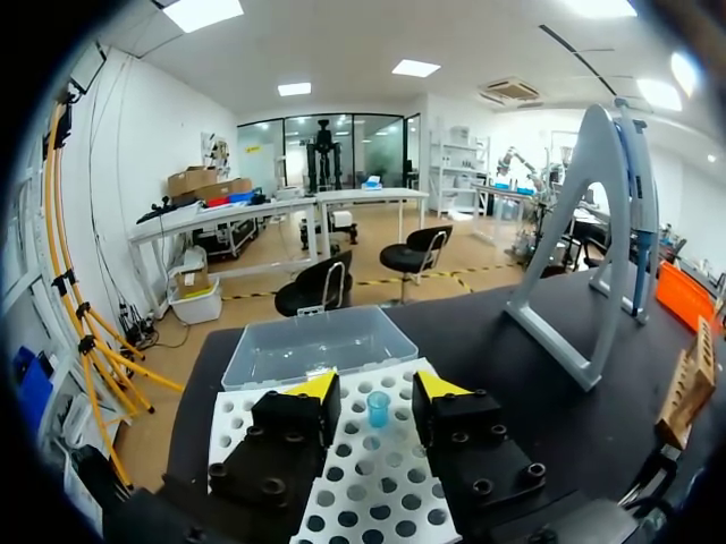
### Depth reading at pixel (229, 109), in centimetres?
331

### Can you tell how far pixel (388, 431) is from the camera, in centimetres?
10

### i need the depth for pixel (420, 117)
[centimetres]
407

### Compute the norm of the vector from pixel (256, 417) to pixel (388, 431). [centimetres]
6

